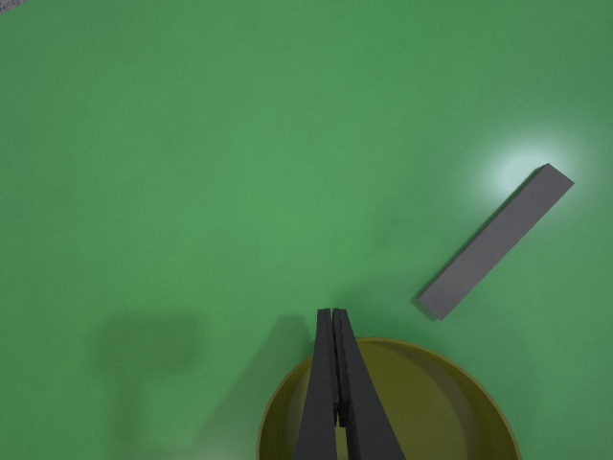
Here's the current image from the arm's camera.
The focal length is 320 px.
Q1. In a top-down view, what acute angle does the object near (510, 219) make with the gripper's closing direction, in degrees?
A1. 47 deg

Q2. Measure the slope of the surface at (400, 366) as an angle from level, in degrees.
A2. 0 deg

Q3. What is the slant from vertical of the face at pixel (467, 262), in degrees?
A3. 90 deg

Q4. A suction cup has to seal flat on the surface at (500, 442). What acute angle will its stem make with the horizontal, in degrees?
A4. 16 deg

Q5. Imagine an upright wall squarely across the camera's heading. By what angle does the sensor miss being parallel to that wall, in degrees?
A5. 80 deg

